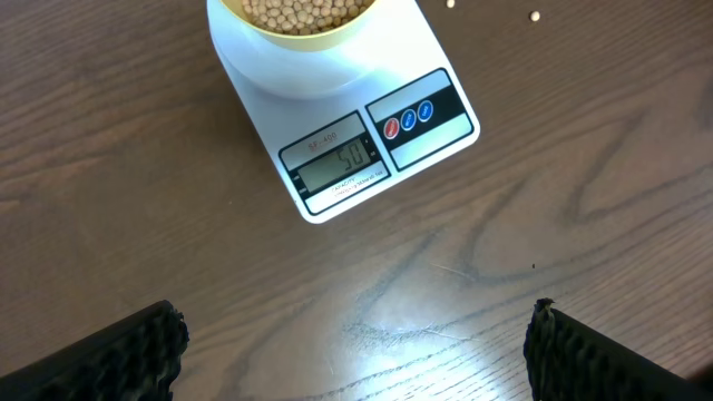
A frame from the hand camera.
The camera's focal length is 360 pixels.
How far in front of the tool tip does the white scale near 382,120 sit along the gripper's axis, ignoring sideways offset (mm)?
198
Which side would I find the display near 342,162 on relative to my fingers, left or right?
left
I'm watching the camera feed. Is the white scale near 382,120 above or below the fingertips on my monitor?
above
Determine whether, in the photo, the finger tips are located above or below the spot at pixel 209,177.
below
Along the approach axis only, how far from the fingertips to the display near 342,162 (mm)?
184
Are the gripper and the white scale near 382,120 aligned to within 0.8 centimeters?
no
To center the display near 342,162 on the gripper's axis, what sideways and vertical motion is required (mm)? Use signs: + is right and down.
(-13, 21)
